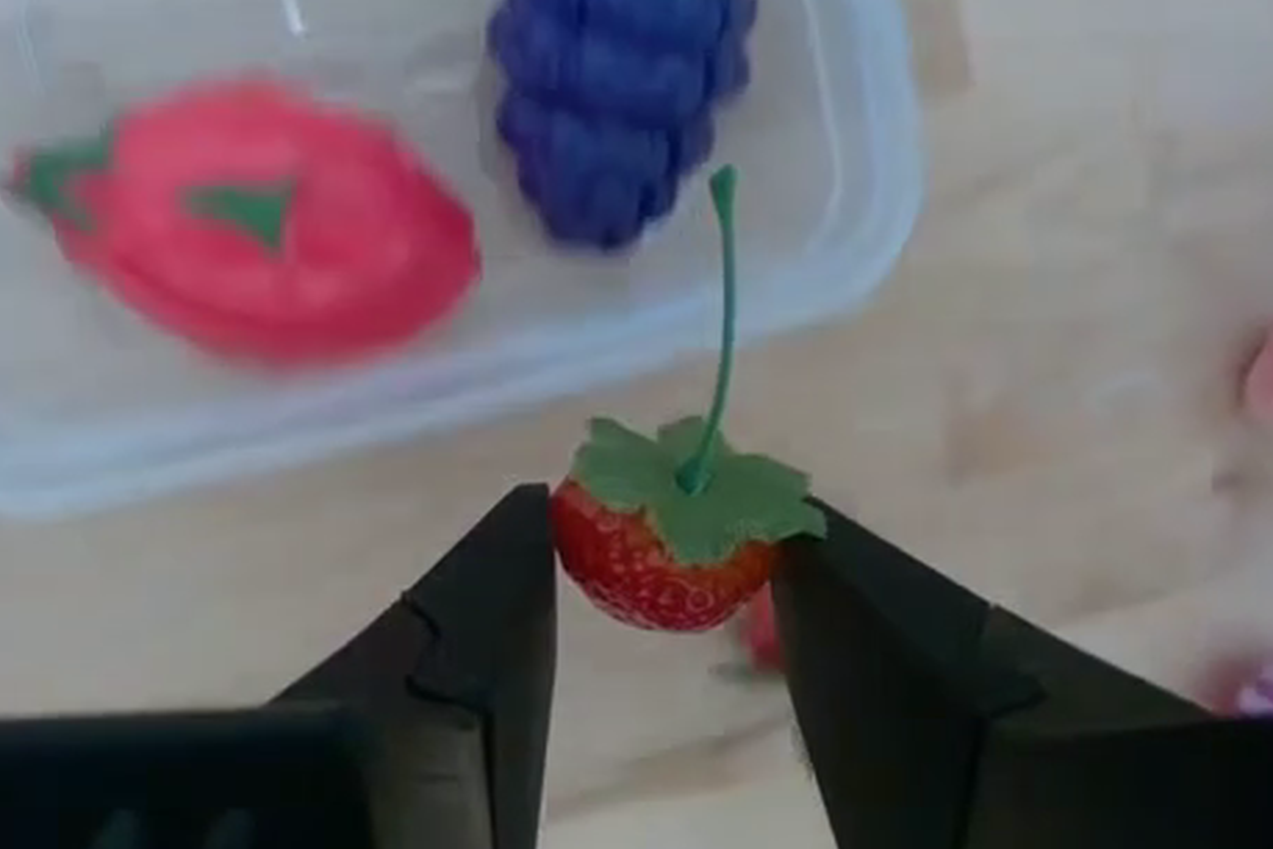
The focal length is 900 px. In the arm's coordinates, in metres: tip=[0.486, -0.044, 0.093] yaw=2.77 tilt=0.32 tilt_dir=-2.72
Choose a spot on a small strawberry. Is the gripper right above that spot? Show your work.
Small strawberry: at (675, 511)
Where the gripper would land: (681, 538)
Error right in the picture ≈ -0.006 m
Error up in the picture ≈ 0.008 m
Picture right, in the arm's axes = (cos(yaw), sin(yaw)) = (cos(2.77), sin(2.77)) = (-0.932, 0.363)
Picture up, in the arm's axes = (-sin(yaw), cos(yaw)) = (-0.363, -0.932)
Move = error right × picture right + error up × picture up = -0.006 × (-0.932, 0.363) + 0.008 × (-0.363, -0.932) = (0.003, -0.010) m
Target = tip + move = (0.486, -0.044) + (0.003, -0.010) = (0.489, -0.054) m
Length of the move = √(0.003² + (-0.010)²) = 0.010 m
Lined up (within 0.02 m)? 0.010 < 0.02, so yes
